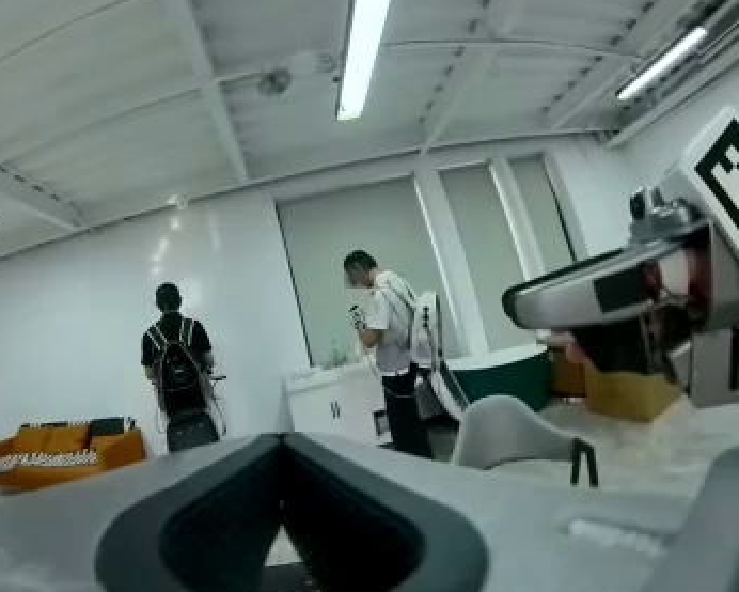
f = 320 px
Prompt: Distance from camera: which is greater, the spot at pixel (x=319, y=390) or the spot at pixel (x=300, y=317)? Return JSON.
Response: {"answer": "spot at pixel (x=300, y=317)"}

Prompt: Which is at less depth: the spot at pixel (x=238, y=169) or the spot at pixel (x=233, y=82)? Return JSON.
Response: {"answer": "spot at pixel (x=233, y=82)"}

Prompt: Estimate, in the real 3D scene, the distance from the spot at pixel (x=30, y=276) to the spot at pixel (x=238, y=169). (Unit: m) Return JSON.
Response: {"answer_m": 2.64}

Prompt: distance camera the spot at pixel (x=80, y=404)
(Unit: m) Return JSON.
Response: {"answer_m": 2.31}

